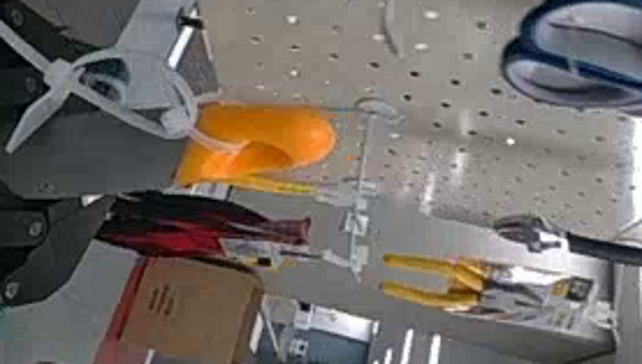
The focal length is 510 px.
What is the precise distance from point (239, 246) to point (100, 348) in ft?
7.918

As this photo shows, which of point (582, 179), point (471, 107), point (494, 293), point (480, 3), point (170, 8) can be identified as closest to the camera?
point (480, 3)

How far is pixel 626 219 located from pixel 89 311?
2355 mm

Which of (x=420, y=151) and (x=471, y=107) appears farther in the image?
(x=420, y=151)

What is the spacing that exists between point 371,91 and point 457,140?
0.285ft

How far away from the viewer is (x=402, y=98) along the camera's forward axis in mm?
382

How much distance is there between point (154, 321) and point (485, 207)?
2538 mm

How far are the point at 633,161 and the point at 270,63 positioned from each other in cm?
28.8

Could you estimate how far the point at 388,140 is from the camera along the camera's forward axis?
0.441m

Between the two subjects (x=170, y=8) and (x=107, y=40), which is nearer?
(x=107, y=40)

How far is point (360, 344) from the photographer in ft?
17.740

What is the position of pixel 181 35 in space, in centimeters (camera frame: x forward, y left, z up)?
(278.8, 77.1, 81.3)

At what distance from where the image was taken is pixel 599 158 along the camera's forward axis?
0.391 m

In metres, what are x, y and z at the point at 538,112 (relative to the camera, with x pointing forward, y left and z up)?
(0.356, -0.155, 0.050)

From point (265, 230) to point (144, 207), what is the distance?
0.383ft

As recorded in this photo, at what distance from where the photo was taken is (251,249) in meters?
0.503

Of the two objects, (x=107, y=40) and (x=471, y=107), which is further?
(x=107, y=40)

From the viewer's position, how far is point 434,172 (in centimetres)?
47.2

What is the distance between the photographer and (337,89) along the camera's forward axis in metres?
0.391

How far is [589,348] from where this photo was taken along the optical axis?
113.34 inches

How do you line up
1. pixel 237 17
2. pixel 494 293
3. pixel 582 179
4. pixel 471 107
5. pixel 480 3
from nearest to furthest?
pixel 480 3
pixel 237 17
pixel 471 107
pixel 582 179
pixel 494 293

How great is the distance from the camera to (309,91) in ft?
1.324

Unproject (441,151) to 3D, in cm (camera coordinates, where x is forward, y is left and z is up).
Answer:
(43.8, -10.5, 2.6)
